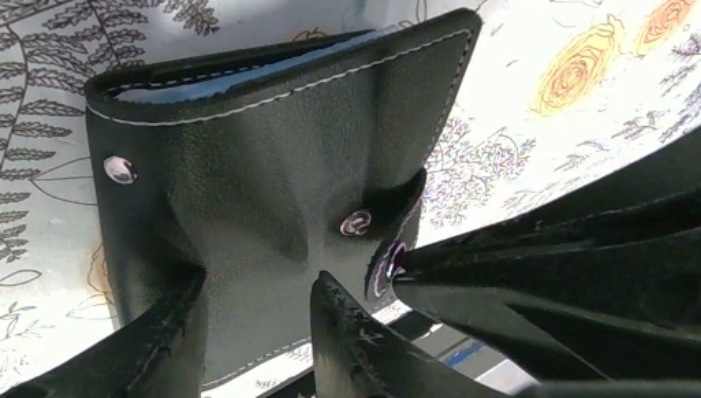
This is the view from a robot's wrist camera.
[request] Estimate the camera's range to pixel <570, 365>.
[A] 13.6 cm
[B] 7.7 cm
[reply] [A] 13.6 cm
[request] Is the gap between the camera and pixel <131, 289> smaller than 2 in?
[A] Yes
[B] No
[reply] [B] No
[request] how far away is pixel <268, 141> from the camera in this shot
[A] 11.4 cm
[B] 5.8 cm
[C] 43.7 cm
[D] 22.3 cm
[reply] [A] 11.4 cm
